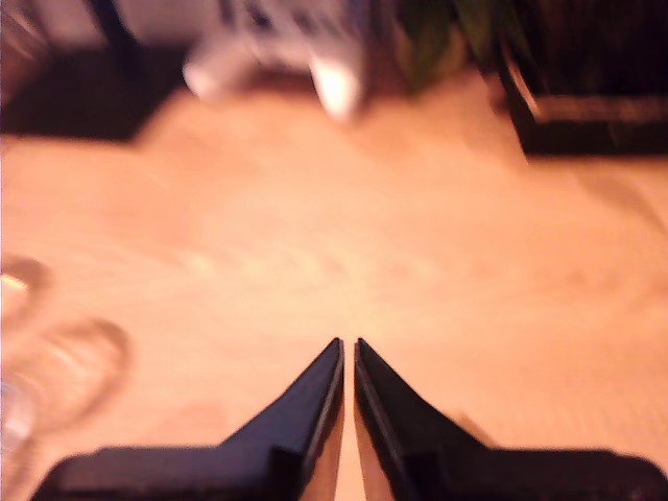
> checking depth order, point (x=517, y=176) or point (x=495, y=308) nearer the camera?
point (x=495, y=308)
> checking depth order, point (x=177, y=444) or point (x=516, y=154) nearer the camera?
point (x=177, y=444)
> checking depth order, point (x=232, y=123) or point (x=413, y=249) nearer the camera?
point (x=413, y=249)
